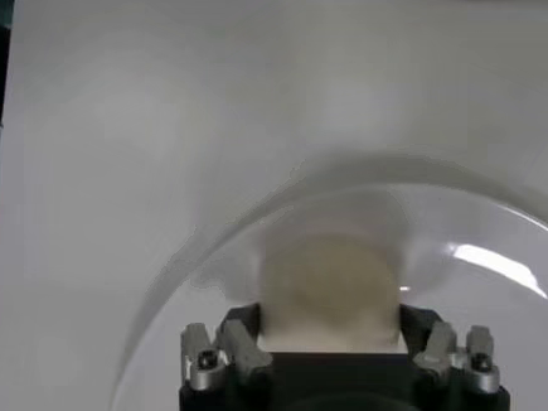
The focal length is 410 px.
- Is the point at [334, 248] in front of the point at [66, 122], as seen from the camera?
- yes
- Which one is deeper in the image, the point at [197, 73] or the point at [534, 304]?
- the point at [197, 73]
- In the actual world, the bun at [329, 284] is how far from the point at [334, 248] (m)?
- 0.020 m
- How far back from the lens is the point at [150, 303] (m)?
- 0.248 m
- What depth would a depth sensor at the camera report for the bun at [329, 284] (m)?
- 0.224 m
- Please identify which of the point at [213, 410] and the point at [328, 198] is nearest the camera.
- the point at [213, 410]
